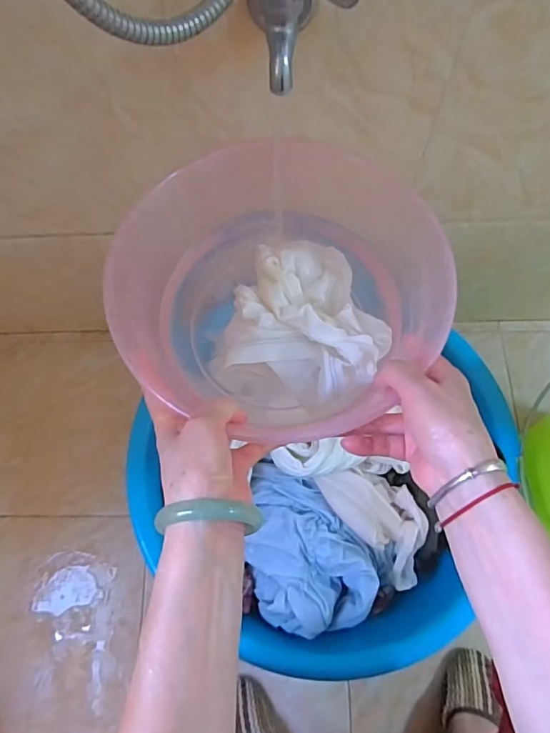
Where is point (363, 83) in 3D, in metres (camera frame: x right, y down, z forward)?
(0.075, -0.240, 0.418)

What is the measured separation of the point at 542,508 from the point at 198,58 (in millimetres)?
622

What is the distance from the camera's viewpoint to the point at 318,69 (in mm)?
406

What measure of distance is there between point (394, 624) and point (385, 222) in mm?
475

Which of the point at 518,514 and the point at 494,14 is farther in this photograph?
the point at 494,14

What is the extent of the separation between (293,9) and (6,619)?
0.822 m

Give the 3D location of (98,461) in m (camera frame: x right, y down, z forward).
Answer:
(-0.287, 0.154, 0.799)

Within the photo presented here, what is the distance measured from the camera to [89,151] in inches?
19.31

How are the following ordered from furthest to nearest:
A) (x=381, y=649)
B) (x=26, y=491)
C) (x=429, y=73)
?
(x=26, y=491)
(x=381, y=649)
(x=429, y=73)

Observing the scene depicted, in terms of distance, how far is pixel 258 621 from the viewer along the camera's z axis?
607 mm

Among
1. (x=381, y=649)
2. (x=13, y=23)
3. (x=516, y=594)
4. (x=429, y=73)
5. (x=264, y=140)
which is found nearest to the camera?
(x=516, y=594)

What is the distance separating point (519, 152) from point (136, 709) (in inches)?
22.13

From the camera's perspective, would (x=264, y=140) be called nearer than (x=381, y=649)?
Yes

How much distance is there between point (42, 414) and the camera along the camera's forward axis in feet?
2.707

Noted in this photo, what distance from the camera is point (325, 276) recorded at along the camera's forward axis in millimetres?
488

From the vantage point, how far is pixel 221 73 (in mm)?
405

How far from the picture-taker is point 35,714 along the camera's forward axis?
2.224ft

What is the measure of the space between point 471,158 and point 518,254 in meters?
0.216

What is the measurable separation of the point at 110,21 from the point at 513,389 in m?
0.768

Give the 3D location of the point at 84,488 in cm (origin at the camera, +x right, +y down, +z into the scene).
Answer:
(-30.3, 19.4, 78.3)

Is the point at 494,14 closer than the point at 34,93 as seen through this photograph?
Yes

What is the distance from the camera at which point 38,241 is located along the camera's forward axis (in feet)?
2.133

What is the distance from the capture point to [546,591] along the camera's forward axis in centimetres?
27.1
